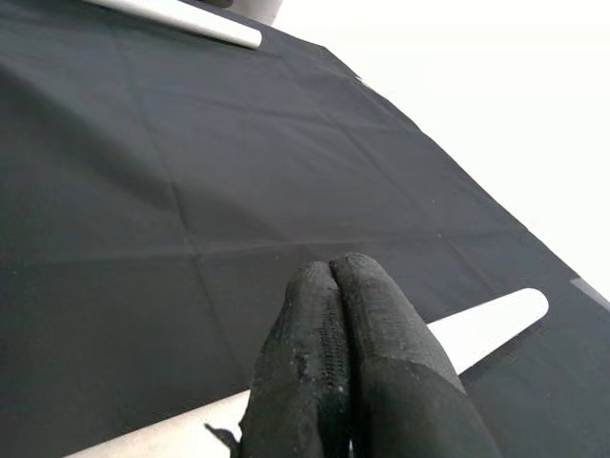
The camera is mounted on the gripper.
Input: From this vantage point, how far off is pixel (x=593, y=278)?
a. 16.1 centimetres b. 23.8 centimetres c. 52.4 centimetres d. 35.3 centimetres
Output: c
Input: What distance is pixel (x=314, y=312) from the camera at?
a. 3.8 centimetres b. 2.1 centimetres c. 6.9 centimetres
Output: c
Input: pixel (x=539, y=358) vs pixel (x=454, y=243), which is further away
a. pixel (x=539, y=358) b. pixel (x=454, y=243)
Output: b
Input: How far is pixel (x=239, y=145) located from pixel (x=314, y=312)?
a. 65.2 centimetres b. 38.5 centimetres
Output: b
